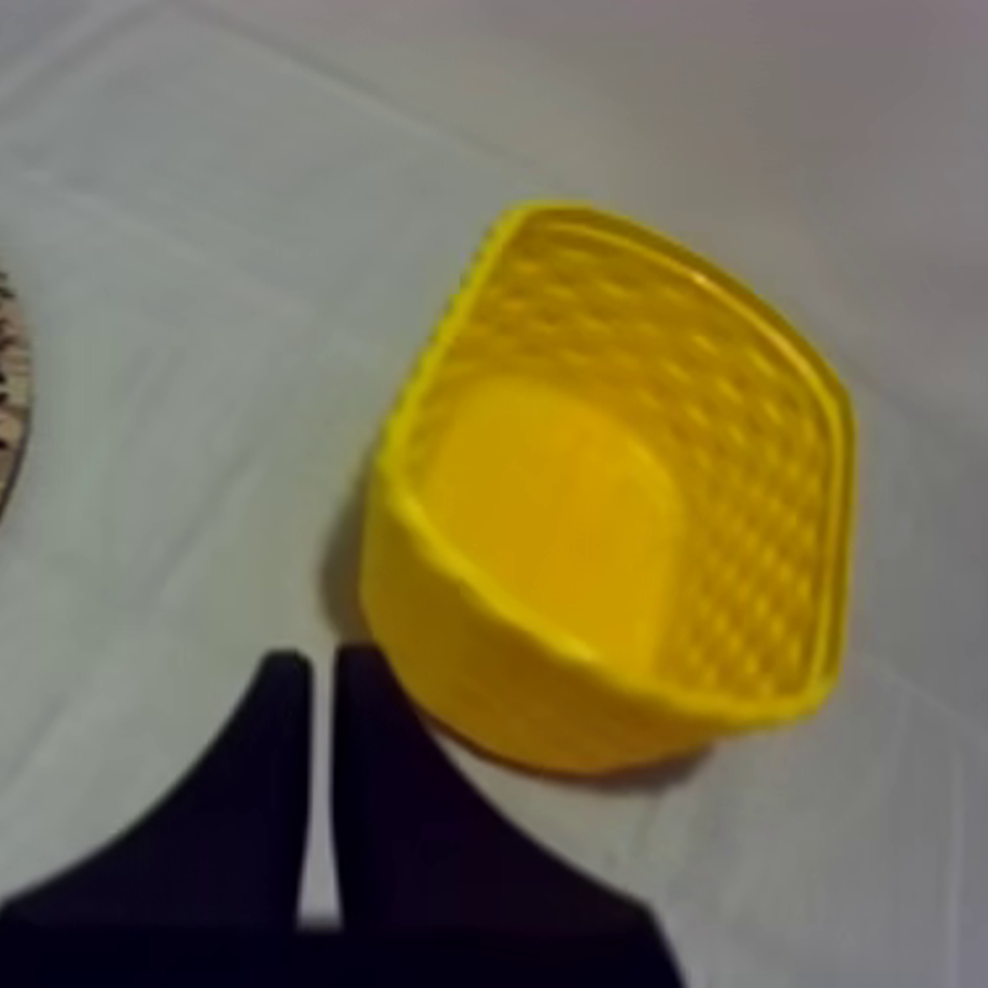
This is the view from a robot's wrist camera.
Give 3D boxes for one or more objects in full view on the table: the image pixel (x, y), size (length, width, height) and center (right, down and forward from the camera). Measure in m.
1. yellow plastic basket: [608, 511]; [0.222, 0.183, 0.109]; [0.046, 0.002, 0.415] m

